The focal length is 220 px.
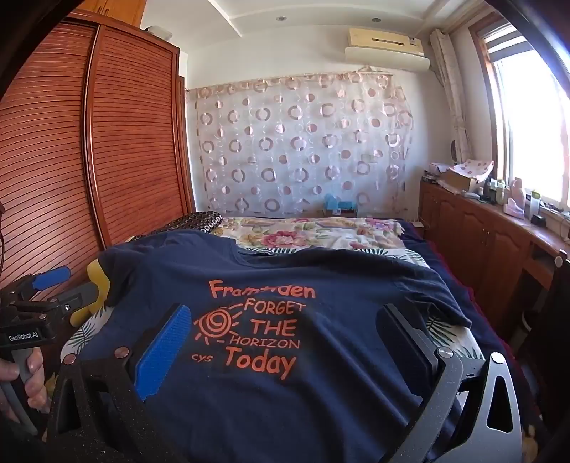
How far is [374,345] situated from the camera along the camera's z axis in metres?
0.253

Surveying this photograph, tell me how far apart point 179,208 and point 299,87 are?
1.541 m

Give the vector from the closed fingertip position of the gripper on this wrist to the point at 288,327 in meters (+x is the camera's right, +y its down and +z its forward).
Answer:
(0.004, 0.083, 0.172)

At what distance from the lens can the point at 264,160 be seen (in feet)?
6.705

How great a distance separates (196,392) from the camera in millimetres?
198

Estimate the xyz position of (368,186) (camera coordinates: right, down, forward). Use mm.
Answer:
(797, -540, 1964)

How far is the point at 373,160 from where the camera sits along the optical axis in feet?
6.104

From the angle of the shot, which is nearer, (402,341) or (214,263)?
(402,341)

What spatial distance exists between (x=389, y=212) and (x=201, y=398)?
218.5cm

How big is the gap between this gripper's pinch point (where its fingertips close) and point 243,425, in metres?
0.158

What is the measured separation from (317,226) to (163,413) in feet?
4.177

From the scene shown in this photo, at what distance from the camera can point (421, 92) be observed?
1486mm

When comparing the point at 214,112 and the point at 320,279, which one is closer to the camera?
the point at 320,279

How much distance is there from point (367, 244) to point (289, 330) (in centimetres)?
92.4

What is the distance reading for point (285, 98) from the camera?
5.830 feet

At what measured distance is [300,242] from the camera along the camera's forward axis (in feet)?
3.806

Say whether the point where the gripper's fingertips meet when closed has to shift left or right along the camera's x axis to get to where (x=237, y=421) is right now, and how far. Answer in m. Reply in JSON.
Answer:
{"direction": "left", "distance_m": 0.050}

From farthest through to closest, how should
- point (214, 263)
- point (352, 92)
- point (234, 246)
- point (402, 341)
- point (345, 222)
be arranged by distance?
point (352, 92)
point (345, 222)
point (234, 246)
point (214, 263)
point (402, 341)

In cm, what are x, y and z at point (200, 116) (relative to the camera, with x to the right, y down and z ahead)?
(-88.6, -132.9, 193.9)

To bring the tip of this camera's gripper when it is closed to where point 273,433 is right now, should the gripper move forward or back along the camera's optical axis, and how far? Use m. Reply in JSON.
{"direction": "forward", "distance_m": 0.029}

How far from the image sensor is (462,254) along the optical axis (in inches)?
46.75

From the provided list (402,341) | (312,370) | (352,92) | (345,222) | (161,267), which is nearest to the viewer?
(402,341)

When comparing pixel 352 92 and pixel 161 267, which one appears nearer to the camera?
pixel 161 267

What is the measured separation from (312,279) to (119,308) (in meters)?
0.371

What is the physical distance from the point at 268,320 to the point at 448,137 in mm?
2421

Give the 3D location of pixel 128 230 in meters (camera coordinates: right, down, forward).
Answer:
(-0.747, -0.063, 0.871)

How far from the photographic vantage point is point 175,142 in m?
1.194
